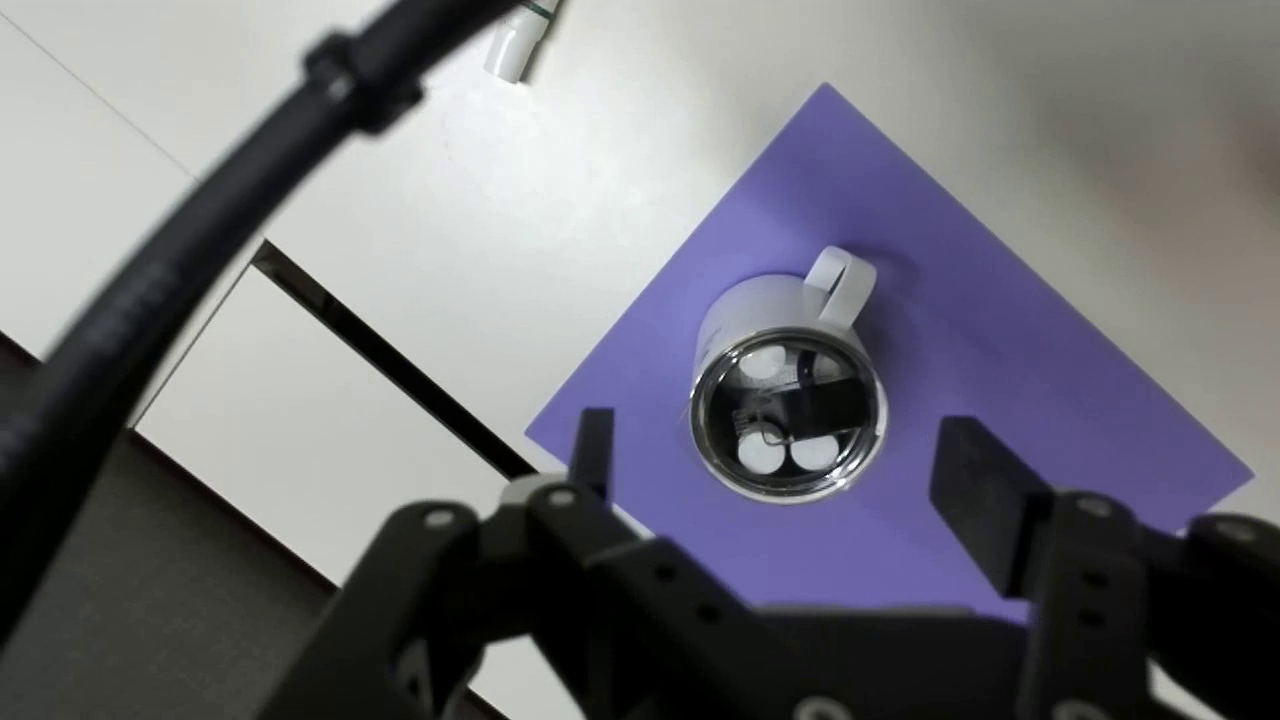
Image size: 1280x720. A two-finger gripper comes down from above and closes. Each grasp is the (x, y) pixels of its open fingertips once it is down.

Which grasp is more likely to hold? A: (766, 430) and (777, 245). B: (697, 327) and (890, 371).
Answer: B

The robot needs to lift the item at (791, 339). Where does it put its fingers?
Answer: [[684, 362], [882, 358]]

